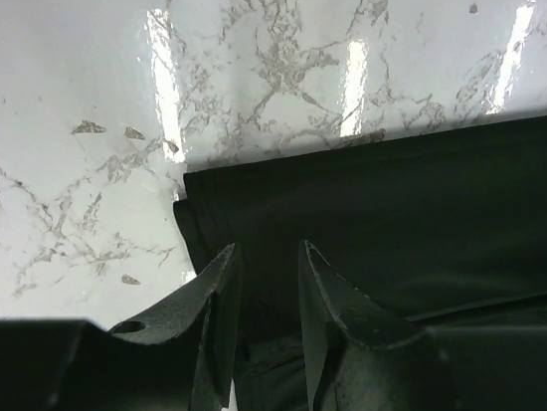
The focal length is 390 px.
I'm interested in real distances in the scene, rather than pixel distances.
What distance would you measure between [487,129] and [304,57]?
95 millimetres

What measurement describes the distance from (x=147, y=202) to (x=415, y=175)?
13.2 cm

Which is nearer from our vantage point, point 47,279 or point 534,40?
point 534,40

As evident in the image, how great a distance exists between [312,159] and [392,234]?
0.06 metres

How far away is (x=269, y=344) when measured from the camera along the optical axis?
0.24 meters

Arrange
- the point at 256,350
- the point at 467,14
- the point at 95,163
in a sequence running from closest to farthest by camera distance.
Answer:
the point at 467,14
the point at 95,163
the point at 256,350

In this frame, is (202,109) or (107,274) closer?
(202,109)

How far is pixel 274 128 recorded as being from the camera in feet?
0.59

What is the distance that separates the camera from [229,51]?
0.16 m

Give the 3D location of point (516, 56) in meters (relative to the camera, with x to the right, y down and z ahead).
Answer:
(0.108, -0.066, 0.171)

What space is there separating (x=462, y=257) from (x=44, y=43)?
22.4cm

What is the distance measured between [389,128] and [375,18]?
50 mm

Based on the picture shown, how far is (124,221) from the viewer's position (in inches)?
7.98

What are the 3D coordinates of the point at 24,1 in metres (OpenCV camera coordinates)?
(-0.096, -0.079, 0.148)

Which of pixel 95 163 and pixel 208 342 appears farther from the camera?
pixel 95 163

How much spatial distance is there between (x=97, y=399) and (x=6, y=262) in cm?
21.9

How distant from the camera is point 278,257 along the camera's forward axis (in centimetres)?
20.2

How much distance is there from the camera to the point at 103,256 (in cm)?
21.4

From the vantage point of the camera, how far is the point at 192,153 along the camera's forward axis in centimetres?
18.5

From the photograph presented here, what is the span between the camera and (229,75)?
16.7cm

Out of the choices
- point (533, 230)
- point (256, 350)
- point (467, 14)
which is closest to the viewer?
point (467, 14)

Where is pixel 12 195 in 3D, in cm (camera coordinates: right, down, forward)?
(-12.9, -0.5, 19.0)

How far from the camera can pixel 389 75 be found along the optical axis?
17.2 centimetres
